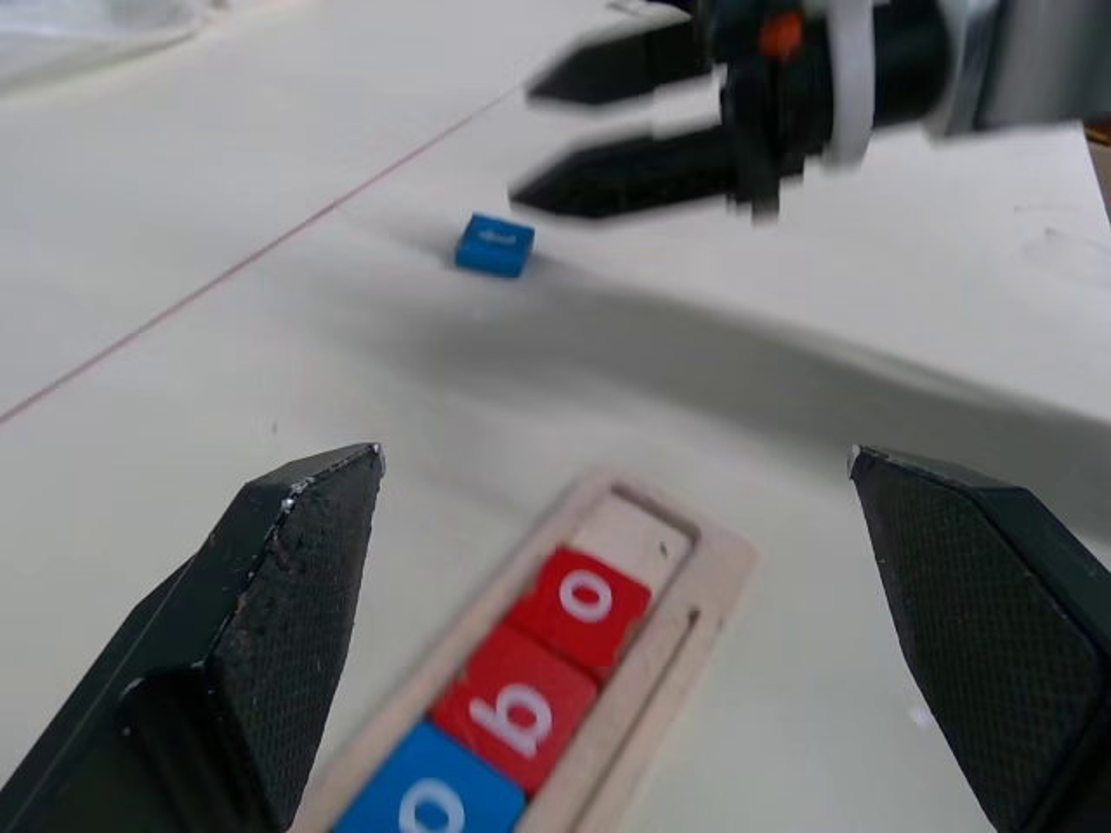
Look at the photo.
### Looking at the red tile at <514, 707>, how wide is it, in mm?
31 millimetres.

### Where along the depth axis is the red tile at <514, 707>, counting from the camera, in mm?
166 millimetres.

